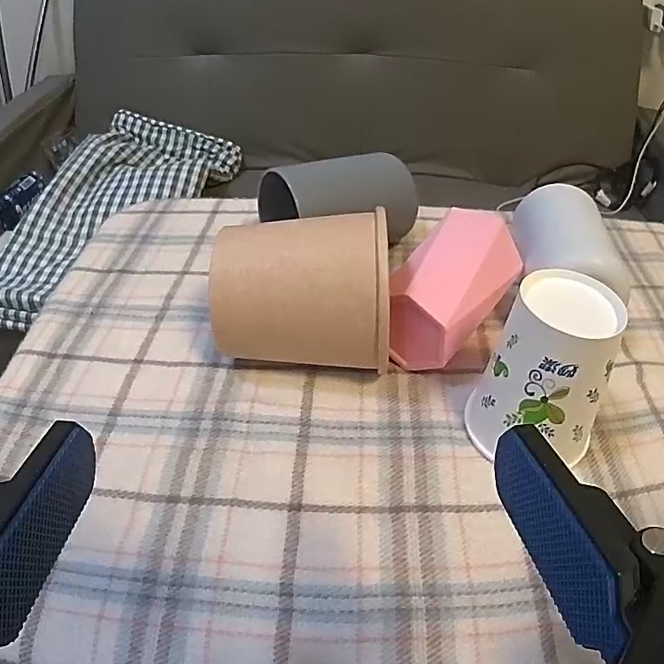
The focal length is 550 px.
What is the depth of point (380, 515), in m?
0.22
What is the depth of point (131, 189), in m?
0.82
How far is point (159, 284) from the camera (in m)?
0.37
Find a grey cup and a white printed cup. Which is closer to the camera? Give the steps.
Grey cup: at (359, 182), depth ≈ 36.7 cm
White printed cup: at (552, 362), depth ≈ 21.1 cm
Comparison: 21.1 < 36.7
Closer to the camera: white printed cup
